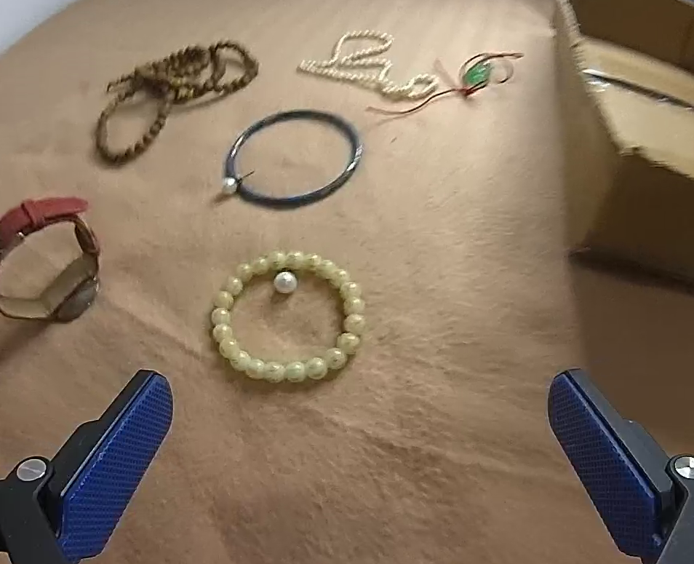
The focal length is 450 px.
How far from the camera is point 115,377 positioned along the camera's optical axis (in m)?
0.163

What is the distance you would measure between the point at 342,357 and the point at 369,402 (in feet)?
0.061

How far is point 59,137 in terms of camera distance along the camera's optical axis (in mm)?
255

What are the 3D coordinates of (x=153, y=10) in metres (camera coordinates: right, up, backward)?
(-0.203, 0.273, -0.366)

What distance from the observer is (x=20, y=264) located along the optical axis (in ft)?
0.650

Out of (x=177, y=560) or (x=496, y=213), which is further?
(x=496, y=213)

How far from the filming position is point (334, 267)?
181mm

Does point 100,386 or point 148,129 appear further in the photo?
point 148,129

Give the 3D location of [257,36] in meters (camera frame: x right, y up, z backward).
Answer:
(-0.072, 0.191, -0.307)

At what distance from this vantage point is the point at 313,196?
0.206 metres

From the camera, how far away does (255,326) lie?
0.173 meters

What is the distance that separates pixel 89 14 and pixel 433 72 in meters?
0.418

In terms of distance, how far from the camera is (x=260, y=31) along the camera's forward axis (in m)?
0.312

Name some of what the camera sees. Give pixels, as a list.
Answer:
- pale yellow bead bracelet (289, 316)

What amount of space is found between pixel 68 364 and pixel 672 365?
0.256 metres

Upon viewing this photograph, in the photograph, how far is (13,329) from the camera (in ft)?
0.579

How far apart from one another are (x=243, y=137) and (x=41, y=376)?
162 millimetres

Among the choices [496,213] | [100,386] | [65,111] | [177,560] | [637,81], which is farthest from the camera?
[65,111]
